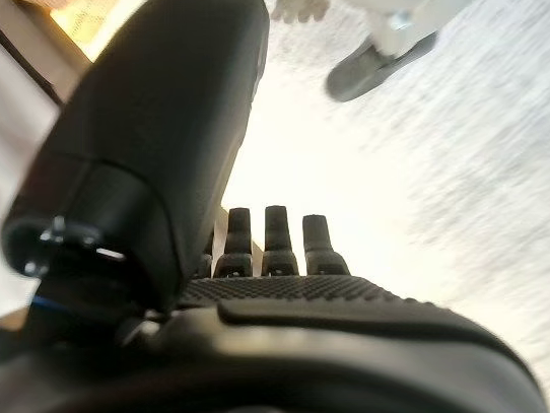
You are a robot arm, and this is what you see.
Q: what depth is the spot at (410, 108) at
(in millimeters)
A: 622
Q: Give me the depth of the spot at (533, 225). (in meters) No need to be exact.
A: 0.62
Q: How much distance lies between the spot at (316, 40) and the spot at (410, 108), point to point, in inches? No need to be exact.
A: 9
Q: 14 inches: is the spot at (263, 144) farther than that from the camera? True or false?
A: true
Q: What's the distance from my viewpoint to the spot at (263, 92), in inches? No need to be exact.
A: 27
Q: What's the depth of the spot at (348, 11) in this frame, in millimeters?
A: 609
